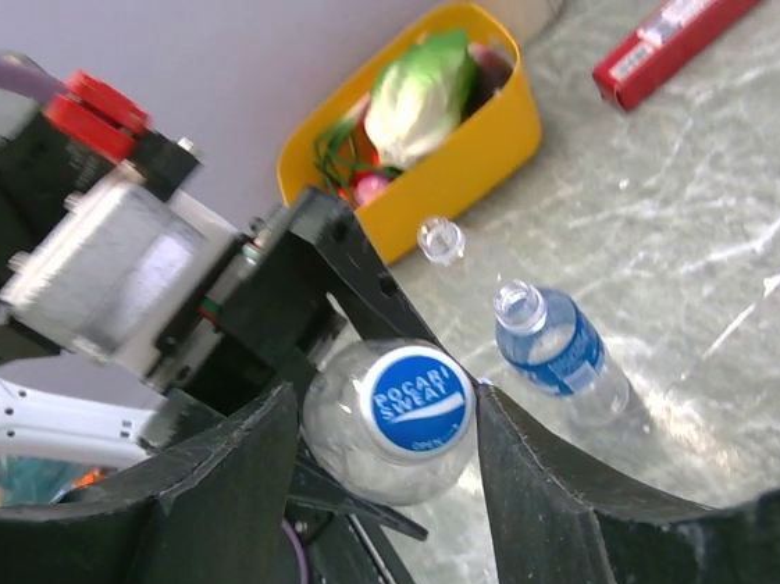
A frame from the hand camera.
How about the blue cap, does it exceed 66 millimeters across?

no

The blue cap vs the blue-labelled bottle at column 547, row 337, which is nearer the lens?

the blue cap

